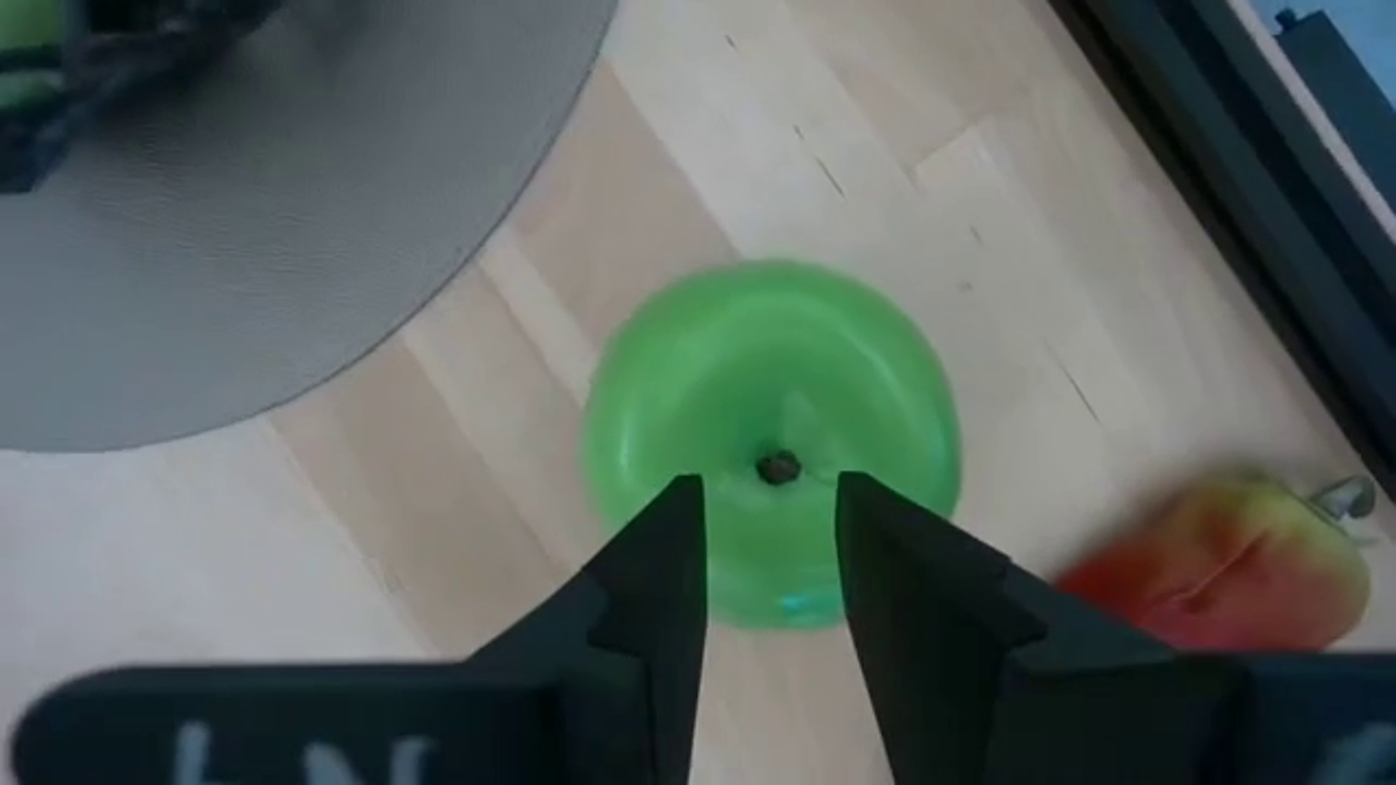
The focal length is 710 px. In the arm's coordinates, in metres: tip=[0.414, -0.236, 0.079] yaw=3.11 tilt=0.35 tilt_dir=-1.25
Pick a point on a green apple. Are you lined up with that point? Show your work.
Green apple: at (768, 384)
Going straight down, the gripper lands at: (775, 474)
Gap right in the image ≈ -0.002 m
Gap up in the image ≈ 0.020 m
Image right, in the arm's axes = (cos(yaw), sin(yaw)) = (cos(3.11), sin(3.11)) = (-1.000, 0.032)
Image up, in the arm's axes = (-sin(yaw), cos(yaw)) = (-0.032, -1.000)
Move = gap right · image right + gap up · image up = -0.002 · (-1.000, 0.032) + 0.020 · (-0.032, -1.000) = (0.001, -0.020) m
Target = tip + move = (0.414, -0.236) + (0.001, -0.020) = (0.415, -0.256) m
Length of the move = √(0.001² + (-0.020)²) = 0.02002 m
Lined up (within 0.02 m)? 0.02002 ≥ 0.02, so no
